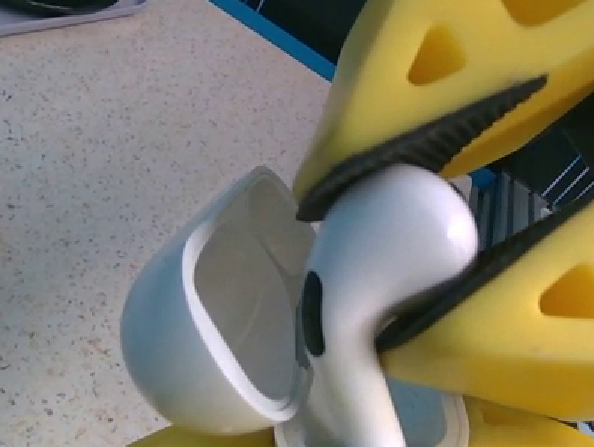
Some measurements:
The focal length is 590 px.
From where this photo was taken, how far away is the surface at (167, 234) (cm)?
39.6 cm.

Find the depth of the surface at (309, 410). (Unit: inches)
2.4 in.

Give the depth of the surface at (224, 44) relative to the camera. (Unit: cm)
61.3 cm.

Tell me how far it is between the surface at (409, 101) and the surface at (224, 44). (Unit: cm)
59.2 cm.

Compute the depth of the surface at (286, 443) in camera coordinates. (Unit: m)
0.061 m.

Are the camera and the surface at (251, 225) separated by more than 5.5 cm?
Yes.

